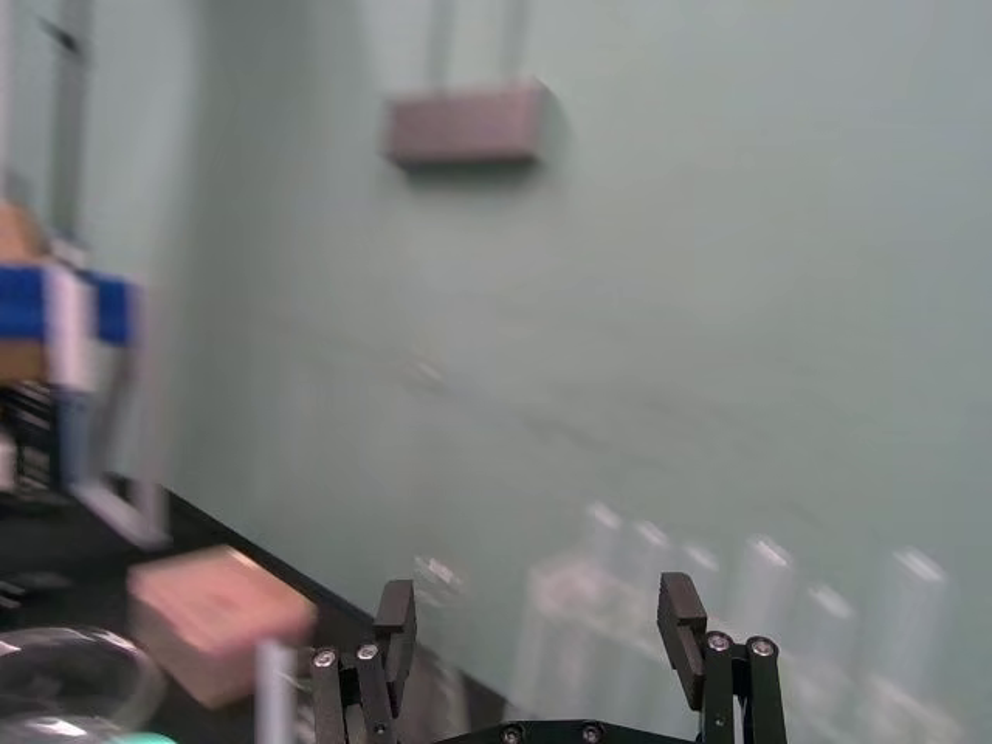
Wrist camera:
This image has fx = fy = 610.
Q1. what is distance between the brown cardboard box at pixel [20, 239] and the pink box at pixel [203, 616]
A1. About 1537 millimetres.

